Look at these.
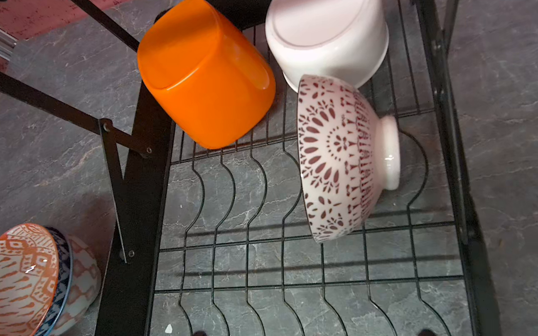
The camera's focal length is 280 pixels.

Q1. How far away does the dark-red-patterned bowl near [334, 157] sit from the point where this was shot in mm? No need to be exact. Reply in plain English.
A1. It's about 152 millimeters away.

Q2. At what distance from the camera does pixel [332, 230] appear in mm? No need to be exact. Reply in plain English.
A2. It's roughly 170 millimeters from the lens.

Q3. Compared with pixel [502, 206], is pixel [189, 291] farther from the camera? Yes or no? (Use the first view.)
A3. Yes

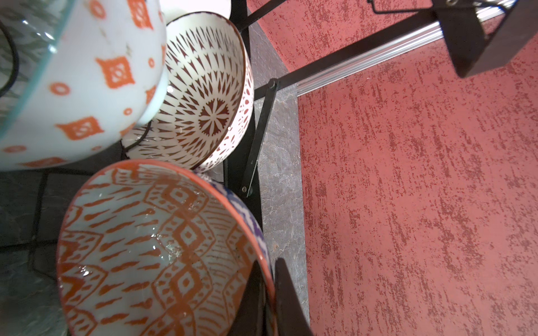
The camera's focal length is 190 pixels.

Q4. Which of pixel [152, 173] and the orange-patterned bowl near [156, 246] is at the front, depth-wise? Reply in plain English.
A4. Pretty sure it's pixel [152, 173].

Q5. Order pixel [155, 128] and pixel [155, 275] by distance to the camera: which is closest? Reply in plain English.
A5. Looks like pixel [155, 275].

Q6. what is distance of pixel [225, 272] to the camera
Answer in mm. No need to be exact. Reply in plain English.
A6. Looks like 126 millimeters.

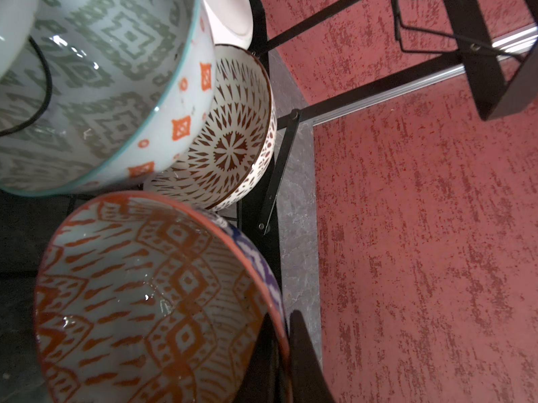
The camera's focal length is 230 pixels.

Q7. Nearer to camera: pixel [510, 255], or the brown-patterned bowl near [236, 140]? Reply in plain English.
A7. The brown-patterned bowl near [236, 140] is closer.

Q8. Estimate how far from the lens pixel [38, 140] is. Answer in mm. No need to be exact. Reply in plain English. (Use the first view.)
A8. Maybe 523 millimeters.

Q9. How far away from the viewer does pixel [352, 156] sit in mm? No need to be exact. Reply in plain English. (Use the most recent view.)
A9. Roughly 592 millimeters.

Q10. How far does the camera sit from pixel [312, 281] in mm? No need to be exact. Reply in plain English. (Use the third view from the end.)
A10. I'd say 241 millimeters.

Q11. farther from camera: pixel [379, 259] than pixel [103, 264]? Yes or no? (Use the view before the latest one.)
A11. Yes

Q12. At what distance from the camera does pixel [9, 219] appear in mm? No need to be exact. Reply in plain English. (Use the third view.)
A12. I'd say 122 millimeters.

